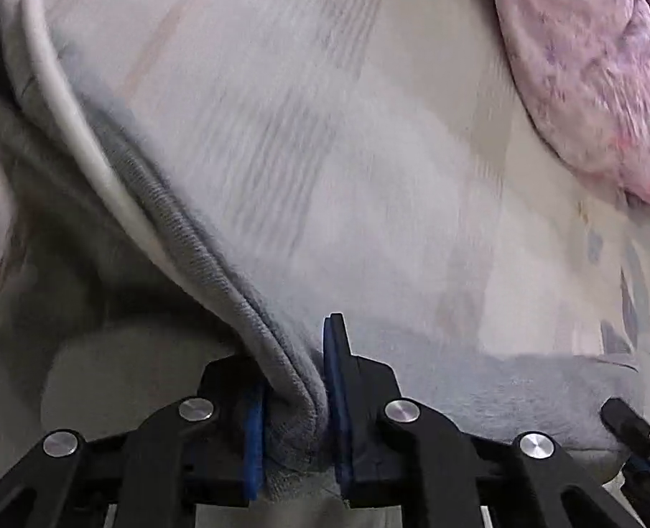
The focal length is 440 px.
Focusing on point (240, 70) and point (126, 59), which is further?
point (240, 70)

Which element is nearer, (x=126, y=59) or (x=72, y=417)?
(x=72, y=417)

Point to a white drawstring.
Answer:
(61,76)

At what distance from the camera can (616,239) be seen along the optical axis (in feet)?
1.970

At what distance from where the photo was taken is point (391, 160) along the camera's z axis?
338 millimetres

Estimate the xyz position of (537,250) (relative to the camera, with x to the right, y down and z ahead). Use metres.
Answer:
(0.236, -0.010, 0.450)

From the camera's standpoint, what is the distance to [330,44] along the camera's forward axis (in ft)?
1.035

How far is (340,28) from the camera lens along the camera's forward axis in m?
0.322

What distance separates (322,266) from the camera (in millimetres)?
295

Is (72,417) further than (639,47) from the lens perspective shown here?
No

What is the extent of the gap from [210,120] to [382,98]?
0.496 feet

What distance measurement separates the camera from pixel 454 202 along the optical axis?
37.5 centimetres

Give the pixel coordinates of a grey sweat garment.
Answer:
(124,269)

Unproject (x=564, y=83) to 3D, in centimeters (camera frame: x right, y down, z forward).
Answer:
(29.6, -20.8, 44.5)

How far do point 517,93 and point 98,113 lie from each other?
49.9 centimetres

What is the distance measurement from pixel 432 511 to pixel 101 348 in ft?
0.491

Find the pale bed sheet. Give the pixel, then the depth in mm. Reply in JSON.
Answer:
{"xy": [312, 53], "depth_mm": 304}

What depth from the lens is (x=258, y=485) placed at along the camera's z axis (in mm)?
70

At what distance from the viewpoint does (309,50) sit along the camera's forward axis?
304 millimetres

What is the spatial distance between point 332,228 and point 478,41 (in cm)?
31.0
